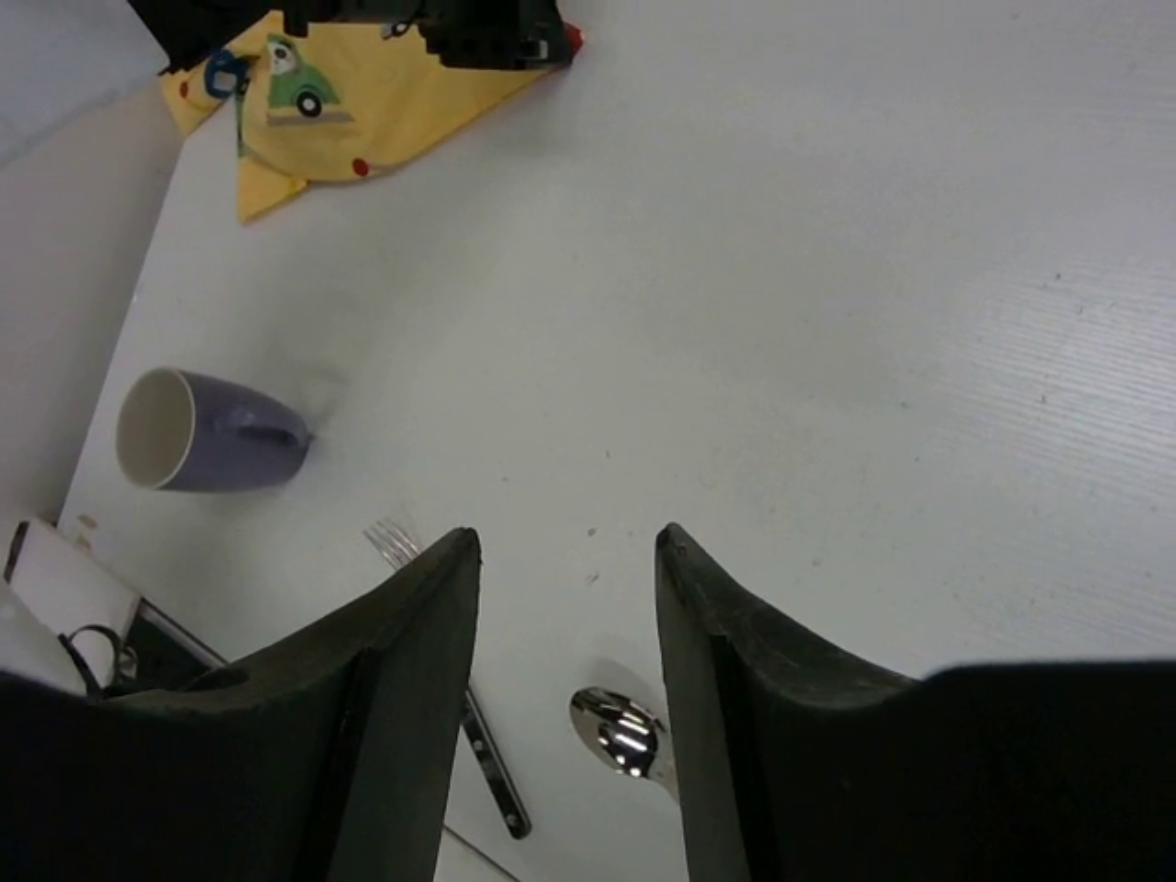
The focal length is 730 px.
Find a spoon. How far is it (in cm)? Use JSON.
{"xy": [616, 726], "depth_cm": 38.3}
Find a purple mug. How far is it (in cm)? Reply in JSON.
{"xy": [193, 434], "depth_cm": 44.8}
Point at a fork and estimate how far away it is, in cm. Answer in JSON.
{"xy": [395, 542], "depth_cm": 49.5}
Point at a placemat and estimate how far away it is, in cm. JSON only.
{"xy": [366, 92], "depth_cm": 54.0}
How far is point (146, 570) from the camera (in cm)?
61.3
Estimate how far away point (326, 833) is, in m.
0.064
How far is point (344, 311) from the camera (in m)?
0.545
